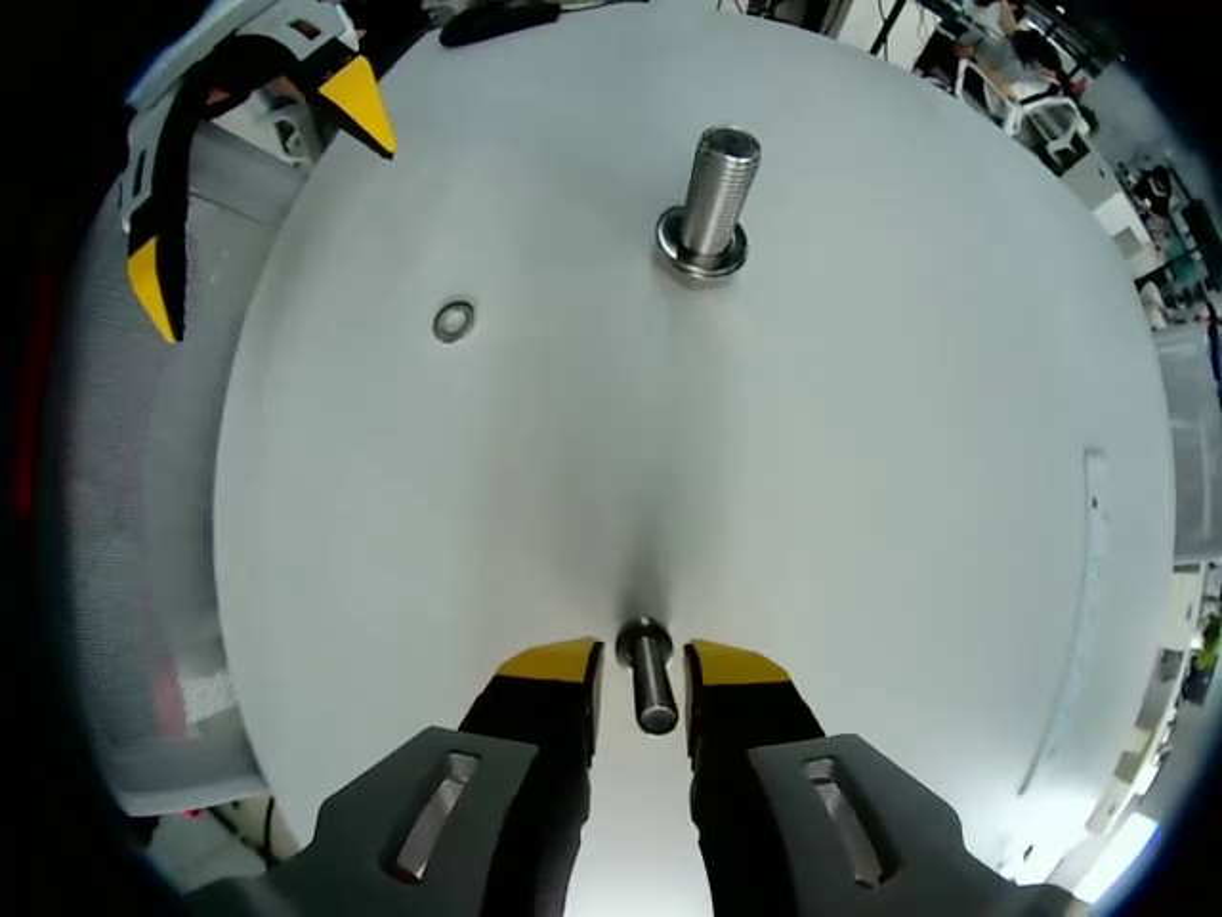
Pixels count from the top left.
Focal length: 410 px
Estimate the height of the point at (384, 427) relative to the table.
0 mm.
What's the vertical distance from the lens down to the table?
140 mm.
